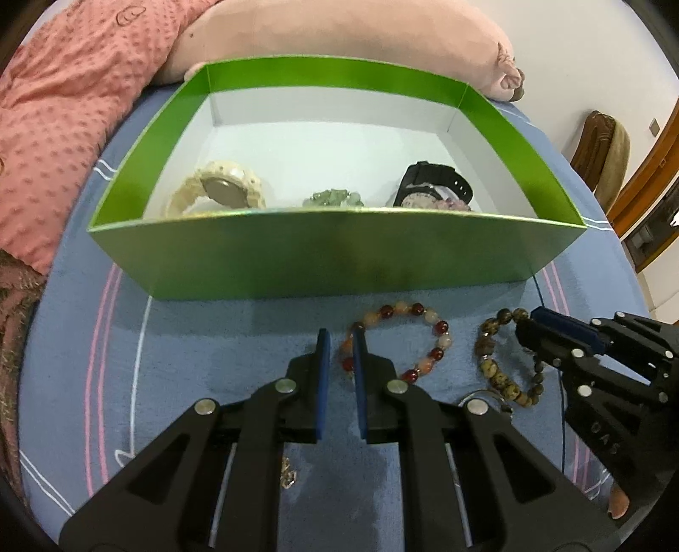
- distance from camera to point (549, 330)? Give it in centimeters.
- 11.0 cm.
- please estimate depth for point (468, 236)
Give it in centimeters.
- 10.7 cm.
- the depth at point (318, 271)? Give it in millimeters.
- 120 mm.
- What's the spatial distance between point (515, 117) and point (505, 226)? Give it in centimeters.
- 51.9 cm.
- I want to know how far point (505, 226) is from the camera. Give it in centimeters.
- 10.3 cm.
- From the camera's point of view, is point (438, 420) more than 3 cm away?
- Yep.
